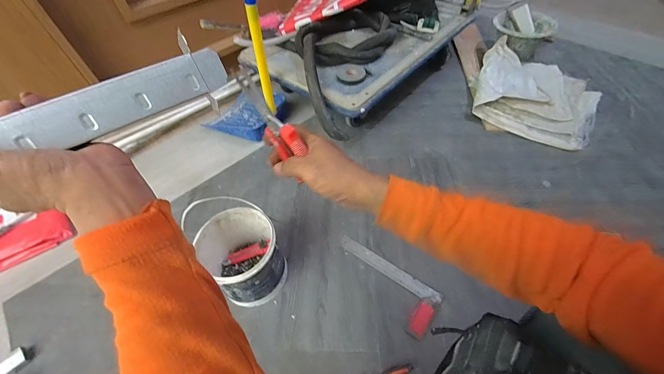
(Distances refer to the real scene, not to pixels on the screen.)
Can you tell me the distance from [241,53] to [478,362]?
1.15 metres

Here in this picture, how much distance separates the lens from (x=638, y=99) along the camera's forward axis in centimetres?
113.1

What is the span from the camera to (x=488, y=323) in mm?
325

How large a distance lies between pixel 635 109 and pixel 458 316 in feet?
3.71

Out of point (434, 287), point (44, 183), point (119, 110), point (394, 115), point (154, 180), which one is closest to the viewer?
point (44, 183)

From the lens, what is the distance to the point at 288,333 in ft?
2.27

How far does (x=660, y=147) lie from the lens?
1.00 metres

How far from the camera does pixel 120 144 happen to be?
106.6cm

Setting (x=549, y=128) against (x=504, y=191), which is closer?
(x=504, y=191)

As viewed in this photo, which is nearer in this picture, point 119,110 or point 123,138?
point 119,110

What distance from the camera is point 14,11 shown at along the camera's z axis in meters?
0.90

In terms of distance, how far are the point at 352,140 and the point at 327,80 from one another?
9.19 inches

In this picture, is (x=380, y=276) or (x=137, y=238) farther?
(x=380, y=276)

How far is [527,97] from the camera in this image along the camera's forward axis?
3.541 feet

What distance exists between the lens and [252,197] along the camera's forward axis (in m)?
0.94

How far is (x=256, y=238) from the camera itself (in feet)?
2.67

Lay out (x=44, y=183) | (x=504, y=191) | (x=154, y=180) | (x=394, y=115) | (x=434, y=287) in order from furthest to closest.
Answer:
1. (x=394, y=115)
2. (x=154, y=180)
3. (x=504, y=191)
4. (x=434, y=287)
5. (x=44, y=183)

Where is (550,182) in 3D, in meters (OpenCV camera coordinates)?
(0.700, -0.015, 0.924)

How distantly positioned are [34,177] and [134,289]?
0.363 ft

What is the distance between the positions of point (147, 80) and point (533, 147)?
1148 mm

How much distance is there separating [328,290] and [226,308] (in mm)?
502

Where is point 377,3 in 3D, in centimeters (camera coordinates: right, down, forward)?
(17.7, -72.0, 113.0)

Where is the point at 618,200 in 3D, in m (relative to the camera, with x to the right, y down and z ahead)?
(0.878, 0.041, 0.883)
